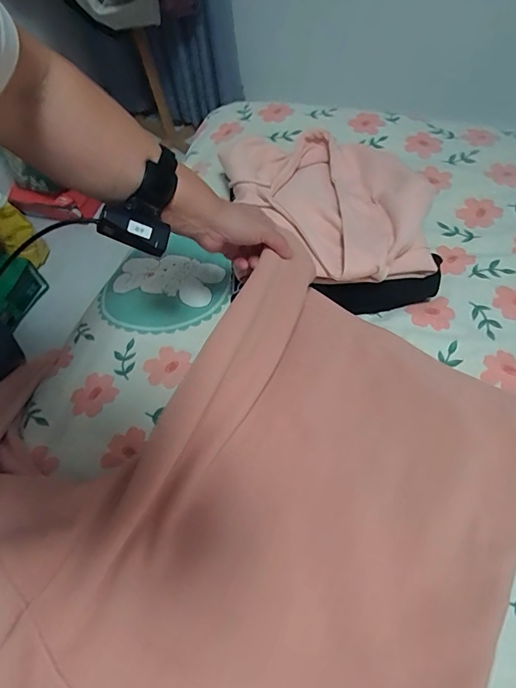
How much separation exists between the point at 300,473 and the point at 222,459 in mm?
99

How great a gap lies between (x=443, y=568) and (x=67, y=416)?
504mm

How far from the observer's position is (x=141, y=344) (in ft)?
2.15

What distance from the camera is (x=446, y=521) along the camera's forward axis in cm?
48.1

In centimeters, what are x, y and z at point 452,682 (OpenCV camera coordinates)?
(17.9, 31.0, 41.5)

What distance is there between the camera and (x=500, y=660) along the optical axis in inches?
18.08

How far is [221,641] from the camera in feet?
1.53

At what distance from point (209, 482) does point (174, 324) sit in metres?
0.25

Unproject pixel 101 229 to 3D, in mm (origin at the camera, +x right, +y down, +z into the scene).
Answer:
(-159, -118, 430)

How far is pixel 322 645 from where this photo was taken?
45.5 centimetres

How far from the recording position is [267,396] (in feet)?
1.91

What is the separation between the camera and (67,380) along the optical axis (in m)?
0.65

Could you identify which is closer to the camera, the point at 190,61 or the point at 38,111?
the point at 38,111

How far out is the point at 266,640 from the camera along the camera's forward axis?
0.46 m

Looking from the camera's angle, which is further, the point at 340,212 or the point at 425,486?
the point at 340,212

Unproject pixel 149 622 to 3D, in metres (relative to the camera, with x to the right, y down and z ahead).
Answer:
(-0.115, 0.293, 0.472)

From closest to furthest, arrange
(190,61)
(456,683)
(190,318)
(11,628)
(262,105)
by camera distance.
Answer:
(456,683)
(11,628)
(190,318)
(262,105)
(190,61)

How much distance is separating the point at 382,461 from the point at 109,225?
409mm

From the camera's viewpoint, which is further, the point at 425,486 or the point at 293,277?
the point at 293,277

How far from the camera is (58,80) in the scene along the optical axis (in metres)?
0.36

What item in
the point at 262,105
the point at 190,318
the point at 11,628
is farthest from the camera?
the point at 262,105

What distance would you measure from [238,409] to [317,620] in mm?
248

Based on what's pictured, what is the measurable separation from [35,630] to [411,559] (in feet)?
1.31
